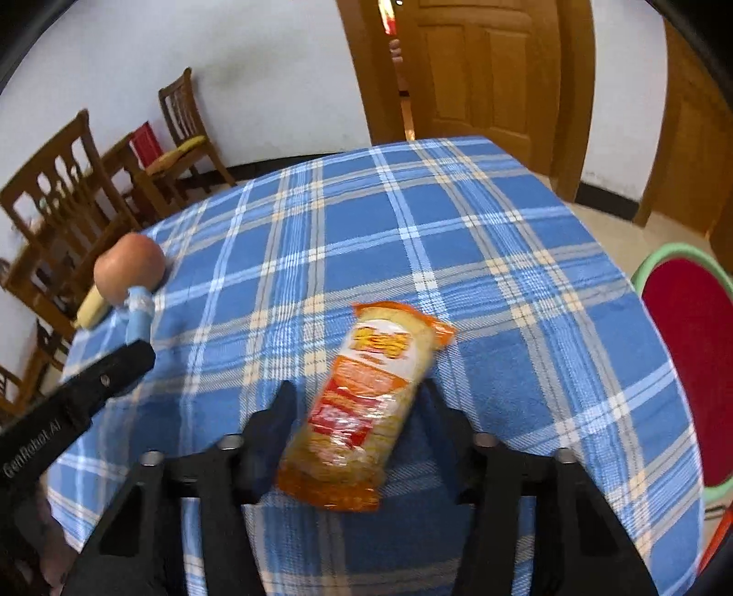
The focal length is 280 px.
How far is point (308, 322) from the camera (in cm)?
16.1
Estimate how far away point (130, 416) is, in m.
0.14
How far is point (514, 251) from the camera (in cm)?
16.3
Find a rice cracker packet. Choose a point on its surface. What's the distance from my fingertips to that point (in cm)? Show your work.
Where the fingertips would meet: at (362, 392), depth ≈ 12.9 cm
Rice cracker packet: at (334, 460), depth ≈ 9.6 cm
Forward = object depth - fingertip depth = 9.6 - 12.9 = -3.3 cm
Right of the fingertips ≈ -1.1 cm
Down from the fingertips ≈ 1.8 cm
Straight-line distance = sqrt(forward^2 + right^2 + down^2) = sqrt((-3.3)^2 + (-1.1)^2 + 1.8^2) = 3.9 cm
